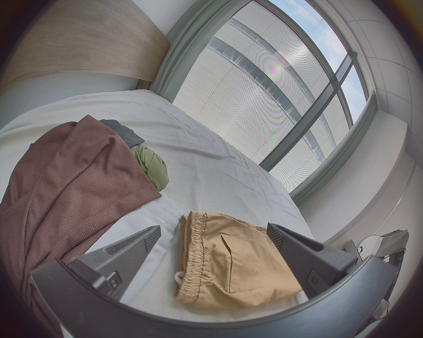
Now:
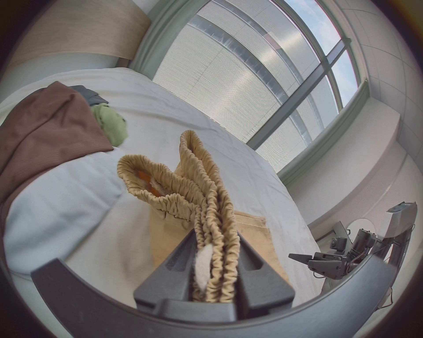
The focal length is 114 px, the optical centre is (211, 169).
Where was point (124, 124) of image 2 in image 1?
[165, 168]
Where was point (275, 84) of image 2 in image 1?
[288, 105]
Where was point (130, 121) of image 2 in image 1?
[164, 158]
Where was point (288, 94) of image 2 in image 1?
[301, 114]
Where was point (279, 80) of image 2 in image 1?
[291, 101]
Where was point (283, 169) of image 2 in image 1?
[296, 188]
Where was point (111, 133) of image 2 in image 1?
[156, 178]
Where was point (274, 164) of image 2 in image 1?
[288, 183]
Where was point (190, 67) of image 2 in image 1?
[208, 91]
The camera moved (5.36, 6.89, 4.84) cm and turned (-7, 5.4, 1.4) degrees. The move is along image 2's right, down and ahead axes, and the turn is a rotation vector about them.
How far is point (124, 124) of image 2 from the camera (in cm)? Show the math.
In image 1: (165, 168)
Lens distortion: too large to triangulate
Estimated depth ≈ 20.8 cm
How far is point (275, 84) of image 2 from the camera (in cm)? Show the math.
In image 1: (288, 105)
Lens distortion: too large to triangulate
Estimated depth ≈ 98.8 cm
